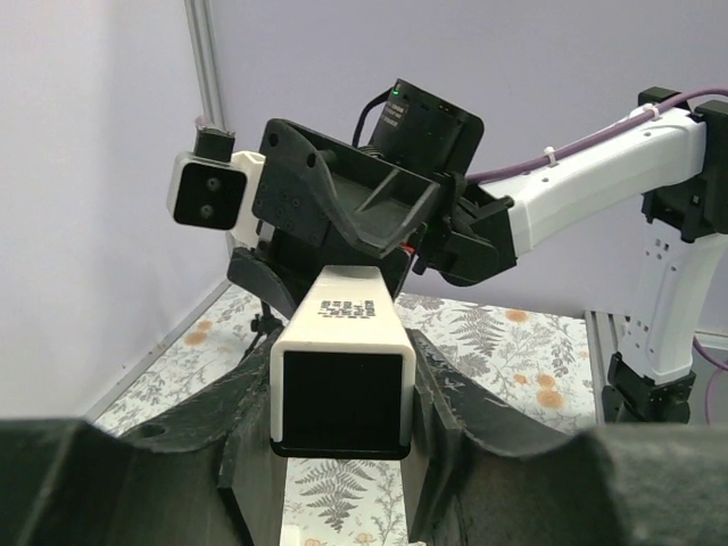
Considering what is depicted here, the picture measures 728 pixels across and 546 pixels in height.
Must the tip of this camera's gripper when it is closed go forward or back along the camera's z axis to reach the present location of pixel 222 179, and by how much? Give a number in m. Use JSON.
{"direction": "forward", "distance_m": 0.152}

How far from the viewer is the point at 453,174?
351mm

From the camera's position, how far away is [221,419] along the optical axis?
0.259 ft

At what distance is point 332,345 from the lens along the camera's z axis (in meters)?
0.097

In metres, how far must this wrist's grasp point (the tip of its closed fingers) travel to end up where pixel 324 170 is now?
0.113

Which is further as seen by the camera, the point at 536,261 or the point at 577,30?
the point at 536,261

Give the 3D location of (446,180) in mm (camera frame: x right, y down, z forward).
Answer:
(59, -66, 352)

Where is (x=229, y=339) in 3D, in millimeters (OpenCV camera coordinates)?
(-243, 120, 879)

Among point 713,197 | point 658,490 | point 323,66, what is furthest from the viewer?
point 323,66

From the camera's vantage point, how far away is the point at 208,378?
0.794 meters

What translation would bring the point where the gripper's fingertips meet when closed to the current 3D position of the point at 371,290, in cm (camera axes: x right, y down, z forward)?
(0.6, -1.5, 0.7)

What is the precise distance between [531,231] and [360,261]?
18.0 centimetres

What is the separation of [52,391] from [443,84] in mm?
757

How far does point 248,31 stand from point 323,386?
2.993 feet

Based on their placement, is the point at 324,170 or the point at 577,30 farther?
the point at 577,30

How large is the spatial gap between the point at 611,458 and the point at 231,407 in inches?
2.54

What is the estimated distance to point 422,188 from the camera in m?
0.254

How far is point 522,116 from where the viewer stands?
2.627 ft

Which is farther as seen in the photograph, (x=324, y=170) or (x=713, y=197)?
(x=713, y=197)

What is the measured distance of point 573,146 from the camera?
405 millimetres

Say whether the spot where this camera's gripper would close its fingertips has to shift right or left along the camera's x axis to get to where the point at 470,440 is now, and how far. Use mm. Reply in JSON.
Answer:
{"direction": "right", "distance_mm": 18}

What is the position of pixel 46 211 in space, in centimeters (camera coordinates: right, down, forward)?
(-41.9, -8.2, 63.5)

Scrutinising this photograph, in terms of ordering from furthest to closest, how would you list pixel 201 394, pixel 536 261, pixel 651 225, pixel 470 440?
pixel 536 261 > pixel 651 225 > pixel 201 394 > pixel 470 440

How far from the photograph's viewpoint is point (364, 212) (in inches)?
8.72

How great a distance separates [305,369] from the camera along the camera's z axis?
0.316 feet

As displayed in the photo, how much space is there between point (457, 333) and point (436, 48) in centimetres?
48.4

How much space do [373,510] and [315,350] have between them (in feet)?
1.834
